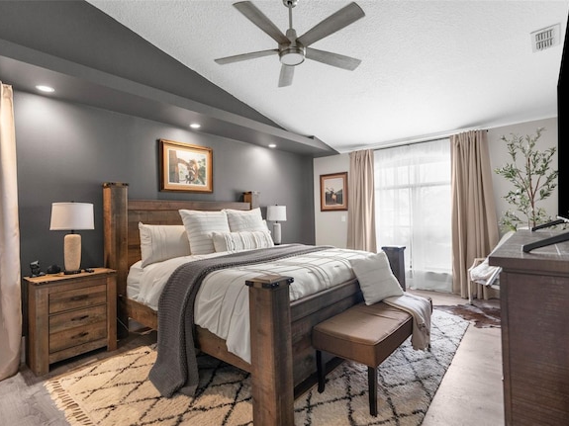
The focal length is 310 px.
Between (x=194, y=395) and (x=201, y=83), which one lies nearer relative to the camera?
(x=194, y=395)

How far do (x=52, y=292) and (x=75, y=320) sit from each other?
1.04ft

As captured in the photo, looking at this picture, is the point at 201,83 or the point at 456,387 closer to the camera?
the point at 456,387

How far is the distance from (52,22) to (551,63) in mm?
4498

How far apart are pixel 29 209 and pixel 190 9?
2.29 meters

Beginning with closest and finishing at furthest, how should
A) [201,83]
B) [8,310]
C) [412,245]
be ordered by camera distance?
1. [8,310]
2. [201,83]
3. [412,245]

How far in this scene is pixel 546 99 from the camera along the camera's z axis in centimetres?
346

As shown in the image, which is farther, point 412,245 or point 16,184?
point 412,245

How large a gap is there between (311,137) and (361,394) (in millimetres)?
3980

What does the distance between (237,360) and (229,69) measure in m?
3.10

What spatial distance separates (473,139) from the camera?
4.25 m

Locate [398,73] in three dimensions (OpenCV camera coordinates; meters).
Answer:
(1.21, -1.49, 3.30)

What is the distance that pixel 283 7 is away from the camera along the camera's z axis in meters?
2.66

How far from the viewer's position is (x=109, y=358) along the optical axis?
2681 millimetres

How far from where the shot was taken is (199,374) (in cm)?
237

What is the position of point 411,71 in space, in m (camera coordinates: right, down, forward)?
(1.33, -1.48, 3.24)

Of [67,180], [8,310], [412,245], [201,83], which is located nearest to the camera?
[8,310]

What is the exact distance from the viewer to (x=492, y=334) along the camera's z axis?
2964mm

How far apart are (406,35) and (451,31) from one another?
14.4 inches

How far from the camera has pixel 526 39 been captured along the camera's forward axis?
263 centimetres

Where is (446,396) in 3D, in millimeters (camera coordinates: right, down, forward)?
(1059, 1199, 2015)

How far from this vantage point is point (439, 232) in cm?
464

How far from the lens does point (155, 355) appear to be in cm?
271
